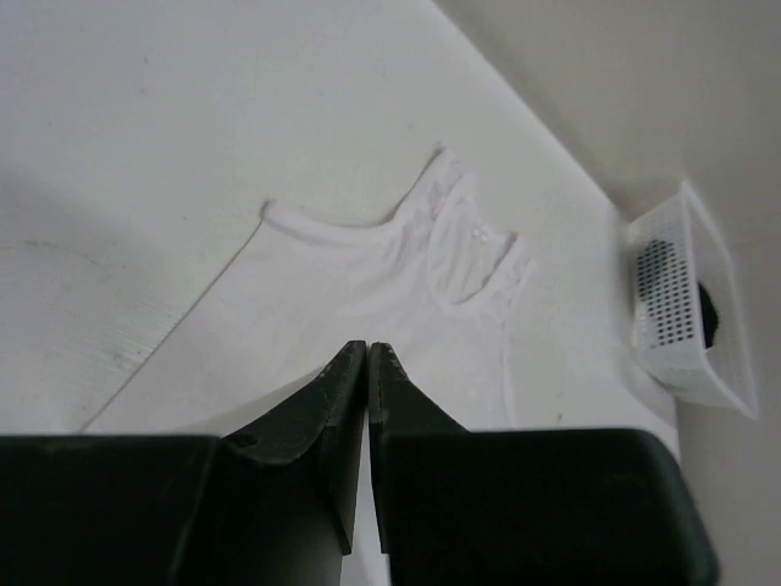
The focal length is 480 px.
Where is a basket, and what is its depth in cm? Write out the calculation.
Position in the image: (681, 259)
Edge pixels: (666, 201), (700, 404)
Apparent size = √((700 − 666)² + (404 − 201)²) = 206 px
Physical size ≈ 33.9 cm
Distance = focal length × physical size / apparent size = 480 × 33.9 / 206 = 79.0 cm
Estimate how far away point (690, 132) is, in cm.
70.2
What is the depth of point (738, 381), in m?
0.793
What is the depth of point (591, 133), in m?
0.740
